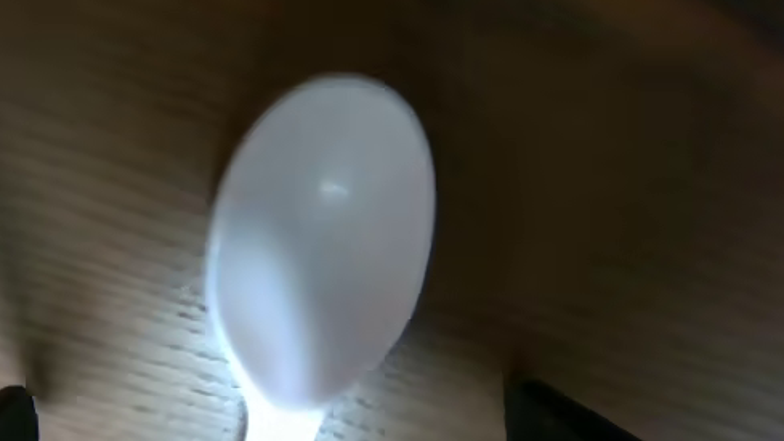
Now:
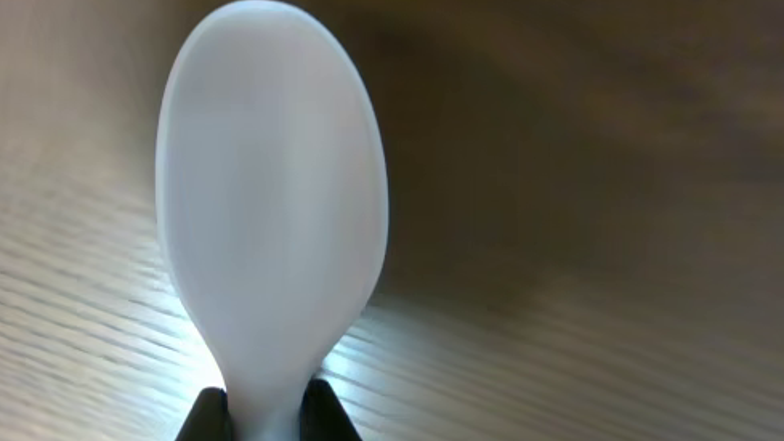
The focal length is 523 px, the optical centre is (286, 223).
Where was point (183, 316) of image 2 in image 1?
[232, 363]
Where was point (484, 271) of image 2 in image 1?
[605, 302]
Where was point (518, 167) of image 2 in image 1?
[662, 178]
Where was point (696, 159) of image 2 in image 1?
out of view
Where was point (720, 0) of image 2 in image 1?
out of view
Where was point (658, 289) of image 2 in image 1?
out of view
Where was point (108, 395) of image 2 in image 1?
out of view
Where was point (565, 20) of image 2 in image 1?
out of view
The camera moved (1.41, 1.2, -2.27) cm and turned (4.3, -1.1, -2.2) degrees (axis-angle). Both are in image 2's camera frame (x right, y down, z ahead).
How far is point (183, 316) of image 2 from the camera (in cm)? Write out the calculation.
Match in image 1: (232, 363)
Lens distortion: small
Without the rotation = (232, 363) rotated by (-4.3, 1.1, 2.2) degrees = (235, 404)
Disparity in y = 404 − 316 = 88 px
Pixels from centre = 404 − 223 = 181 px
Depth = (focal length × move down − pixels from centre × move ahead) / disparity = (523 × 1.2 − 181 × (-2.27)) / 88 = (627.6 − (-410.87)) / 88 = 1038.47 / 88 = 11.8 cm
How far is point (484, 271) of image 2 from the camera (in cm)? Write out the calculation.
Match in image 1: (605, 302)
Lens distortion: small
Without the rotation = (605, 302) rotated by (-4.3, 1.1, 2.2) degrees = (620, 357)
Disparity in x = 620 − 484 = 136 px
Pixels from centre = 620 − 286 = 334 px
Depth = (focal length × move right − pixels from centre × move ahead) / disparity = (523 × 1.41 − 334 × (-2.27)) / 136 = (737.43 − (-758.18)) / 136 = 1495.61 / 136 = 11.0 cm
